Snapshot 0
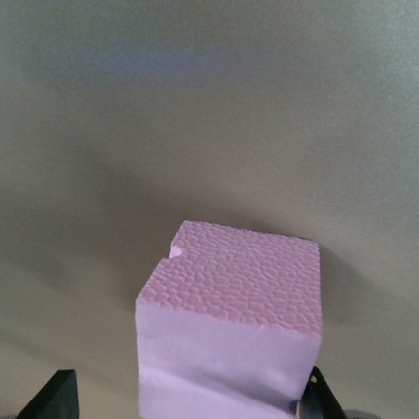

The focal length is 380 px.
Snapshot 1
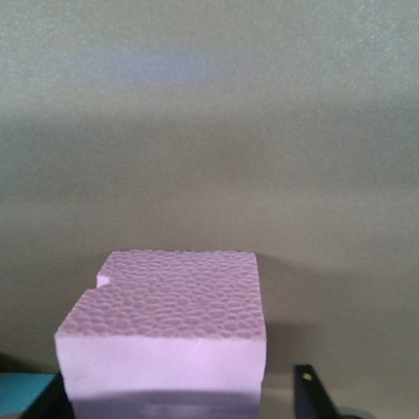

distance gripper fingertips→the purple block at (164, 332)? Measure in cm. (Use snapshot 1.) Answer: Around 6.7 centimeters, I'd say.
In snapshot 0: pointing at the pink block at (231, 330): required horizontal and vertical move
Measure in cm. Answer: The move is 1.6 centimeters to the right and 3.6 centimeters up.
